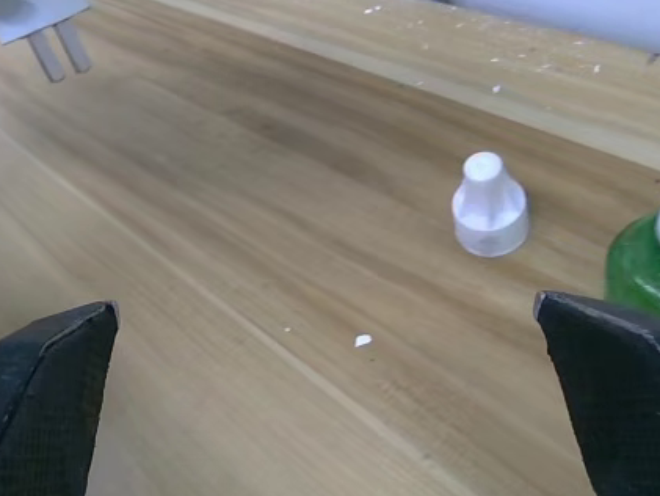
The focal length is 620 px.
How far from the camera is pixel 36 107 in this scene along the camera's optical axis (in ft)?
1.32

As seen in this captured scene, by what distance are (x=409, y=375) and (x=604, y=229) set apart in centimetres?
9.1

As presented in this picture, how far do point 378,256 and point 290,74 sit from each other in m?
0.13

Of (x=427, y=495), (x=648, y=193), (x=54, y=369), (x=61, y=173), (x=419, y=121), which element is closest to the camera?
(x=54, y=369)

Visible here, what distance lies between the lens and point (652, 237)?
184 mm

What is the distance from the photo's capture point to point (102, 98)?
380 mm

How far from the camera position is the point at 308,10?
35.7 centimetres

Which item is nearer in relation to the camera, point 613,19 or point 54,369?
point 54,369

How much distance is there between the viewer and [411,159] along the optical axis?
0.28 metres

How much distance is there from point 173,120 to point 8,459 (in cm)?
30.6

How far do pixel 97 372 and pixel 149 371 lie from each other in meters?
0.18

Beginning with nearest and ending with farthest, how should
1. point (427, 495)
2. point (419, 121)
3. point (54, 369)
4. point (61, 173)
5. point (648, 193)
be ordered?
point (54, 369) → point (427, 495) → point (648, 193) → point (419, 121) → point (61, 173)

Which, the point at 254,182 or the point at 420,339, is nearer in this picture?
the point at 420,339

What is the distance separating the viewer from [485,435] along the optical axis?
0.692 ft

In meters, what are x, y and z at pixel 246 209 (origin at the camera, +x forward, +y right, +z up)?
(0.294, -0.041, 0.019)

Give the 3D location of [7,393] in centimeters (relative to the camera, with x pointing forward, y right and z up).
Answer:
(6.6, -3.6, -1.6)

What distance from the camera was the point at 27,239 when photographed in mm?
337

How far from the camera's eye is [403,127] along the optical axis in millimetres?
291

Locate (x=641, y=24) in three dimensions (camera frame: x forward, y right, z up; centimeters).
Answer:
(26.7, 13.0, 9.4)

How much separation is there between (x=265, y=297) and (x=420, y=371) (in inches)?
2.96

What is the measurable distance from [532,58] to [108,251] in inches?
8.89

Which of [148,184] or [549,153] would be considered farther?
[148,184]

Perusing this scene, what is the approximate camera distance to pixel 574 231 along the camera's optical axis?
240mm
